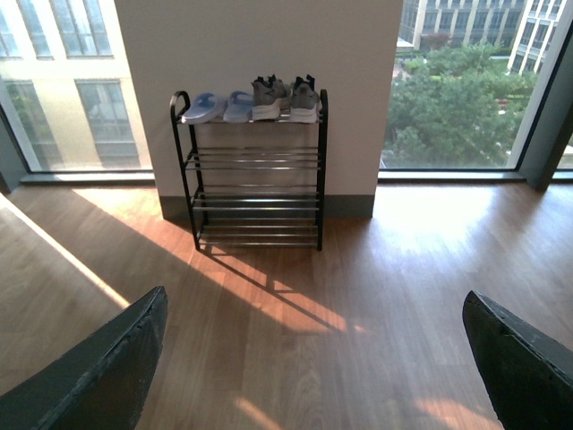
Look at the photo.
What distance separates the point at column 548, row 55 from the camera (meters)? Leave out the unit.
1.60

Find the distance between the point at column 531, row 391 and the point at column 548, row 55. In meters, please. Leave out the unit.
2.06

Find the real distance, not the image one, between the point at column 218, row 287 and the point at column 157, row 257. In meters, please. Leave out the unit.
0.29

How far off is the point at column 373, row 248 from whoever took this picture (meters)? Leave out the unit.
1.33

